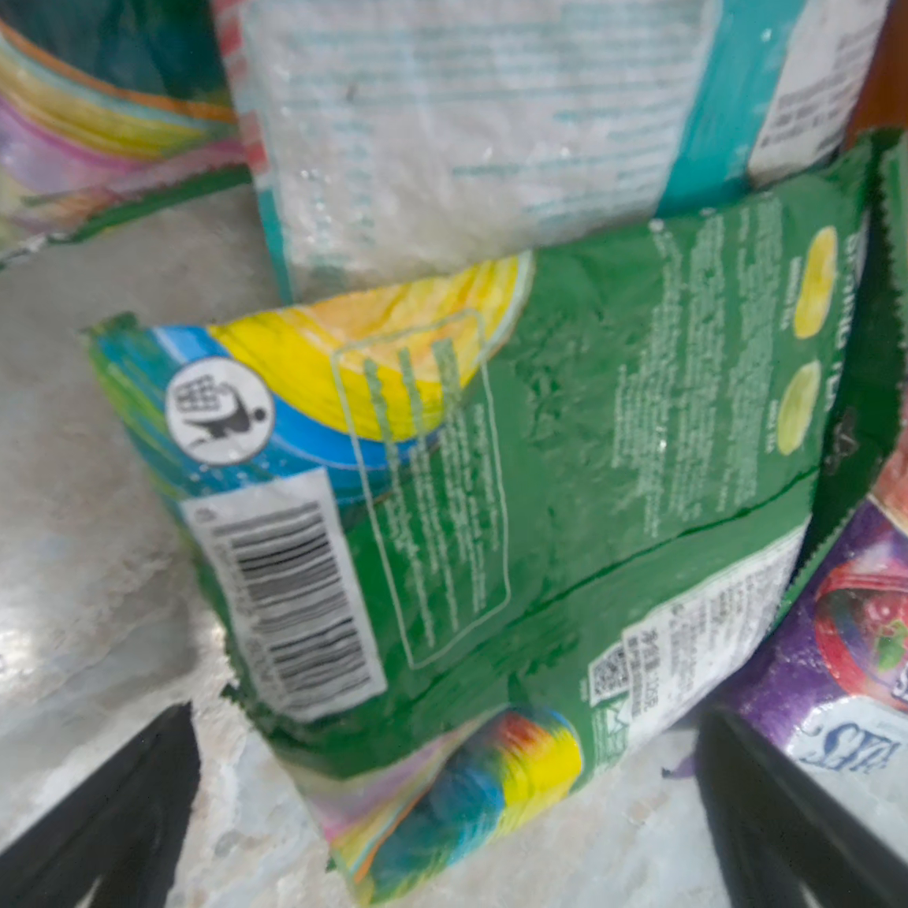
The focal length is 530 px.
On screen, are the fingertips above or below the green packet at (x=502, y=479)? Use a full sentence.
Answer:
In the 2D image, the fingertips are below the green packet at (x=502, y=479).
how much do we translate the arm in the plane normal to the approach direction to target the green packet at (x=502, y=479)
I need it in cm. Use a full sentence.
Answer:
To point right at the green packet at (x=502, y=479), I need to shift 0.9 cm to the right and 4.5 cm up.
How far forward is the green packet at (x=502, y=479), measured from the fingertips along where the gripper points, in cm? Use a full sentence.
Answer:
The approach-axis offset between the TCP and the green packet at (x=502, y=479) is 0.8 cm.
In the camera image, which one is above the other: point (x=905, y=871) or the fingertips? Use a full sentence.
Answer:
The fingertips appear above point (x=905, y=871) in the camera image.
